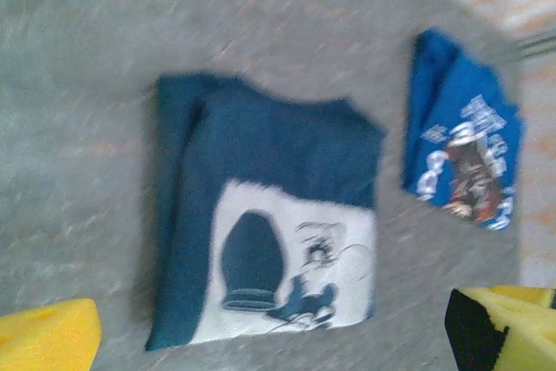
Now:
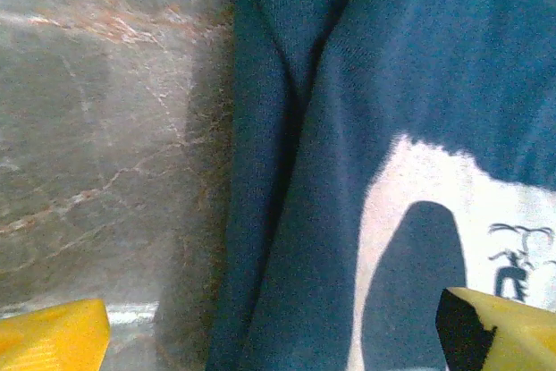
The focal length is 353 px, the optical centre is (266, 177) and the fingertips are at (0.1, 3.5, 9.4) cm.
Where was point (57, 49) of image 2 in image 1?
[84, 161]
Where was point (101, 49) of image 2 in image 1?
[101, 159]
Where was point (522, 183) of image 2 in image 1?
[318, 199]
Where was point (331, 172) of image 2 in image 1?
[193, 194]
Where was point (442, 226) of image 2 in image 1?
[267, 222]
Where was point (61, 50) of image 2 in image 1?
[86, 161]
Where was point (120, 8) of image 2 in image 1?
[109, 142]
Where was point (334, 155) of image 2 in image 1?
[193, 190]
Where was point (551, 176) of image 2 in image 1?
[337, 195]
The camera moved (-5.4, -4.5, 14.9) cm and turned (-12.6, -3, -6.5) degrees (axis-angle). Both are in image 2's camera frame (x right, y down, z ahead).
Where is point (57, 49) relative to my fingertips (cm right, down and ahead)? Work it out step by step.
Match in image 1: (84, 161)
Lens distortion: too large to triangulate
Depth by eye ≈ 9.2 cm
Right of the camera = (x - centre x) · depth / focal length = (57 - 266) · 9.2 / 353 = -5.4 cm
Down from the camera = (y - centre y) · depth / focal length = (49 - 177) · 9.2 / 353 = -3.3 cm
From the fingertips = (right, down, depth) - fingertips = (-5.4, -3.3, 9.2) - (0.1, 3.5, 9.4) = (-5.5, -6.8, -0.2) cm
If I closed now, would that point be between the fingertips? no
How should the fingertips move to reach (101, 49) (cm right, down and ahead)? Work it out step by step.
Match in image 1: (101, 159)
Lens distortion: small, but the point shifts too little to triangulate reliably
Depth by eye ≈ 9.7 cm
Right of the camera = (x - centre x) · depth / focal length = (101 - 266) · 9.7 / 353 = -4.5 cm
Down from the camera = (y - centre y) · depth / focal length = (49 - 177) · 9.7 / 353 = -3.5 cm
From the fingertips = (right, down, depth) - fingertips = (-4.5, -3.5, 9.7) - (0.1, 3.5, 9.4) = (-4.6, -7.0, 0.3) cm
If I closed now, would that point be between the fingertips? no
